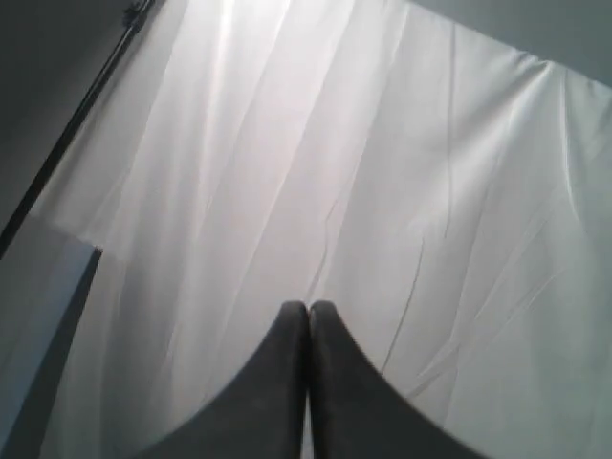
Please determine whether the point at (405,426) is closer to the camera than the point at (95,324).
Yep
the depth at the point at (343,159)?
Around 31.1 inches
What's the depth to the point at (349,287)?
Around 30.4 inches
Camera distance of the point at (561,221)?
Around 32.1 inches
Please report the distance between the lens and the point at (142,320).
Around 32.3 inches
